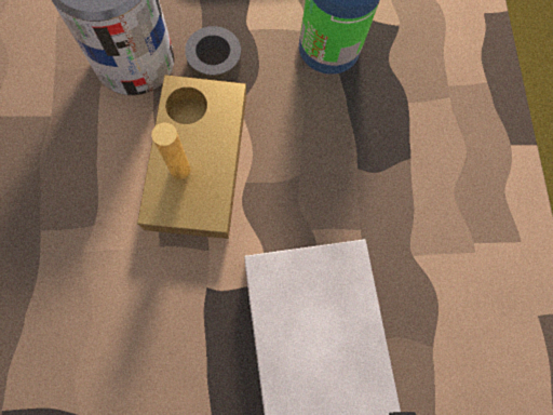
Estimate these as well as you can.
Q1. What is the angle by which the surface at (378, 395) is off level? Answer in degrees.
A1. 0 deg

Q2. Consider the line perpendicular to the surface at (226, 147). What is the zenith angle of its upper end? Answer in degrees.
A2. 0 deg

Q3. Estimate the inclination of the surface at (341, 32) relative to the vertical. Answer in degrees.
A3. 0 deg

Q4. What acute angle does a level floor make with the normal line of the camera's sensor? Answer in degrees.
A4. 74 deg

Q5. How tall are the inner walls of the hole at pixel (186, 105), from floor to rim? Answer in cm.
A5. 2.1 cm

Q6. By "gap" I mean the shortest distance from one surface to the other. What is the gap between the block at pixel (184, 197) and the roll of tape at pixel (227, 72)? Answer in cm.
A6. 0.9 cm

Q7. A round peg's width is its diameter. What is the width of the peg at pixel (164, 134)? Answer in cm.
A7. 1.7 cm

